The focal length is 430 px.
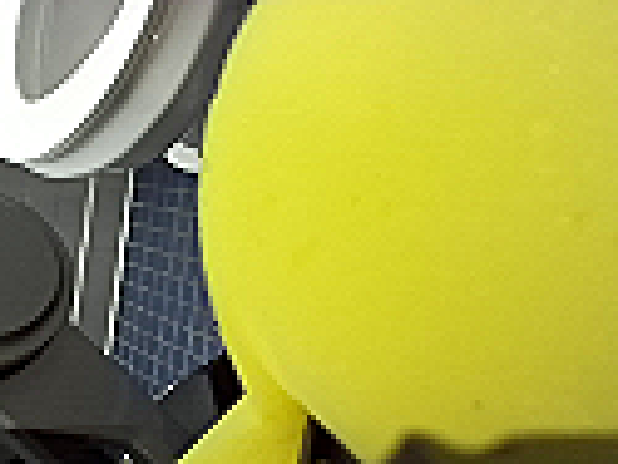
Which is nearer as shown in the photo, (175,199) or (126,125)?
(126,125)

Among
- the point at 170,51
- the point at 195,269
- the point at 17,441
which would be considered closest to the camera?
the point at 17,441

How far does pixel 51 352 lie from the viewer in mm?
271

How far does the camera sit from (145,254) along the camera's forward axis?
1094 millimetres

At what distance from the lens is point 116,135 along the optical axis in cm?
46.7

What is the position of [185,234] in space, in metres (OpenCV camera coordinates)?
(-0.293, 0.006, 1.006)

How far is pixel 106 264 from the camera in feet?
3.697

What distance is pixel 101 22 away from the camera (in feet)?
2.070

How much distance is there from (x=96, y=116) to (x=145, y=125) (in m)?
0.052

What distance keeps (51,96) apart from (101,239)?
0.688 meters

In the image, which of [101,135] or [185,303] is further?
[185,303]

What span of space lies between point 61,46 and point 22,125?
0.516 feet

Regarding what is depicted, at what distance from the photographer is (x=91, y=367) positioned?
0.289 meters

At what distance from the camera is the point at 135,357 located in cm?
108.6

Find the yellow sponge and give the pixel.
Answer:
(472,209)

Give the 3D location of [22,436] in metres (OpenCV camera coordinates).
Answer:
(-0.173, 0.124, 0.246)

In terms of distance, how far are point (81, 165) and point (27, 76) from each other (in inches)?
8.44

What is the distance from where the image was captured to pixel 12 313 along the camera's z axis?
237 mm
